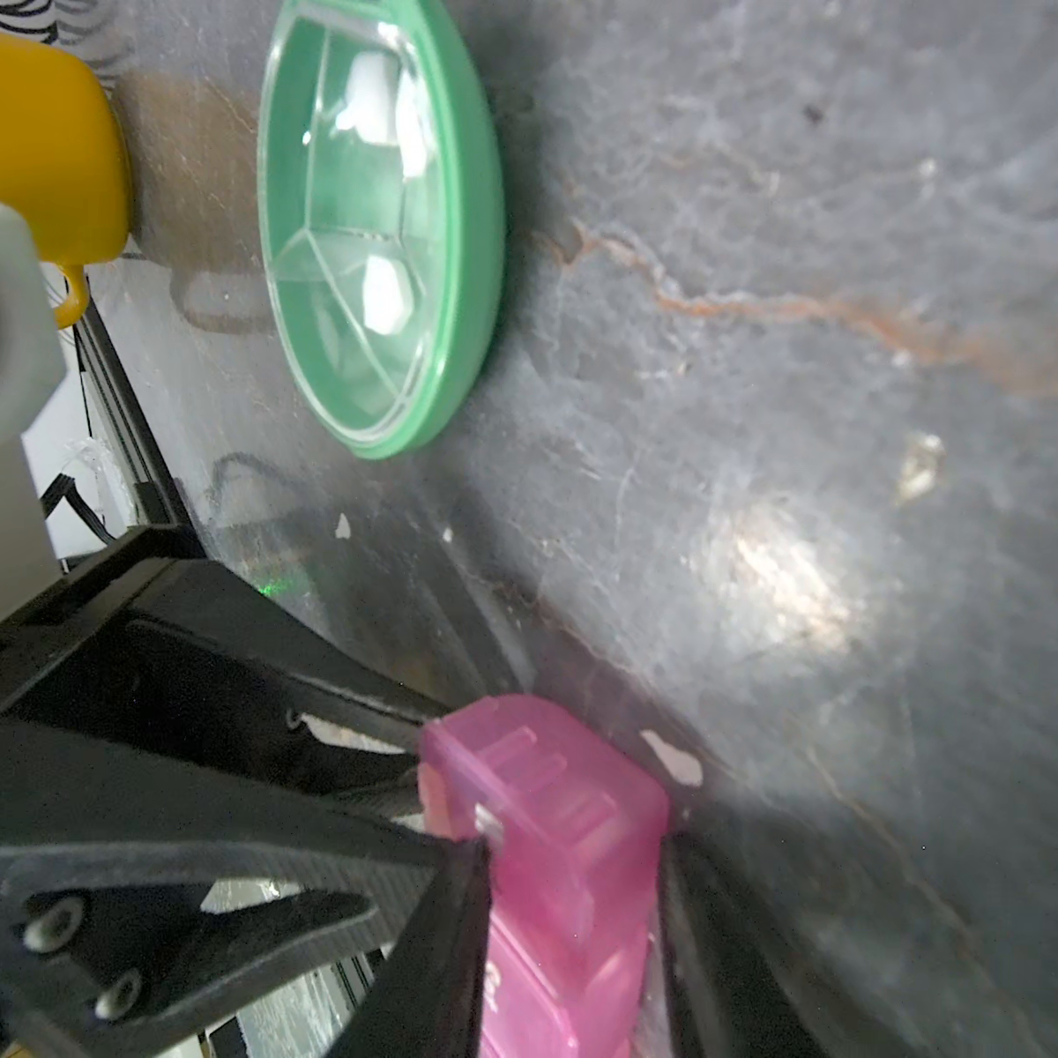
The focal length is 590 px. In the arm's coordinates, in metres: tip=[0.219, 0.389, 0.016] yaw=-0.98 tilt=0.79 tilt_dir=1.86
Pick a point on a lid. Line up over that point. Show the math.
Lid: pixel (376, 152)
Spot straight below the gripper: (578, 863)
Error right in the image ≈ -0.051 m
Error up in the image ≈ 0.105 m
Image right, in the arm's axes = (cos(yaw), sin(yaw)) = (cos(-0.98), sin(-0.98)) = (0.557, -0.830)
Image up, in the arm's axes = (-sin(yaw), cos(yaw)) = (0.830, 0.557)
Move = error right × image right + error up × image up = -0.051 × (0.557, -0.830) + 0.105 × (0.830, 0.557) = (0.059, 0.101) m
Target = tip + move = (0.219, 0.389) + (0.059, 0.101) = (0.278, 0.490) m
Length of the move = √(0.059² + 0.101²) = 0.117 m
Lined up already (within 0.02 m)? 0.117 ≥ 0.02, so no
